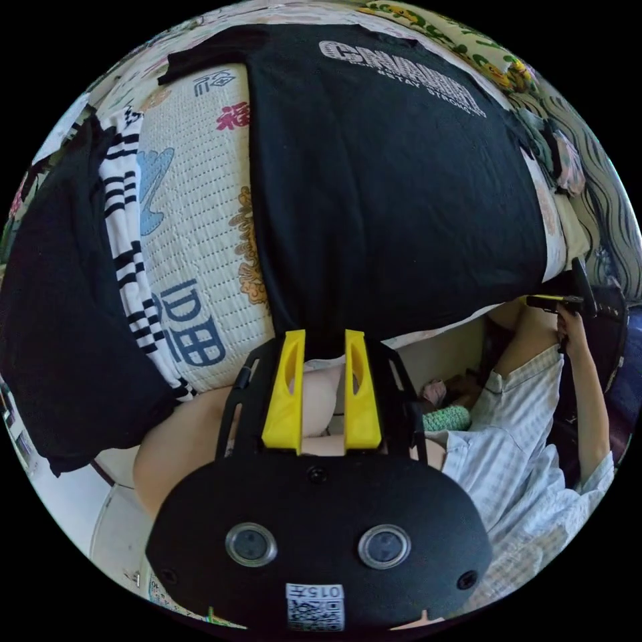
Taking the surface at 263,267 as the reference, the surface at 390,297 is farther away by 4.2 centimeters.
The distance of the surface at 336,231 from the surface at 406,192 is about 12.5 centimeters.
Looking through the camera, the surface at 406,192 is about 20.6 centimeters away.
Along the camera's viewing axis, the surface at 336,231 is 20.2 centimeters out.
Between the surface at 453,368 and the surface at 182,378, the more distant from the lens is the surface at 453,368.
